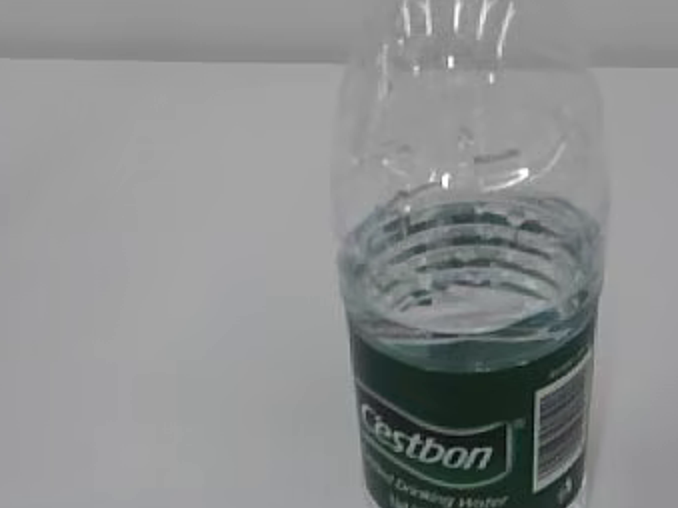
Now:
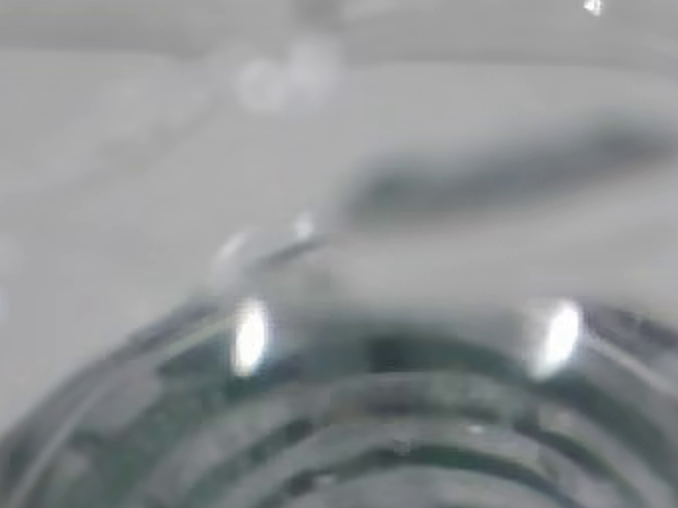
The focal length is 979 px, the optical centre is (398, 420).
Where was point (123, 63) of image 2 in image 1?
[218, 69]
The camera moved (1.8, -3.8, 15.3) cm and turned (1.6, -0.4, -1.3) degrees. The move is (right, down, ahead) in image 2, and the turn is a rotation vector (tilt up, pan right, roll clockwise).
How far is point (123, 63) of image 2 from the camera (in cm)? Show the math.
Same point in image 1: (218, 69)
Lens distortion: small
Corrected for the turn = (218, 69) rotated by (-1.6, 0.4, 1.3) degrees = (234, 96)
Disparity in x = 234 - 123 = 111 px
Pixels from centre = 234 - 398 = -164 px
Depth = (focal length * move right - pixels from centre * move ahead) / disparity = (979 * 1.8 - (-164) * 15.3) / 111 = (1762.2 - (-2509.2)) / 111 = 4271.4 / 111 = 38.5 cm
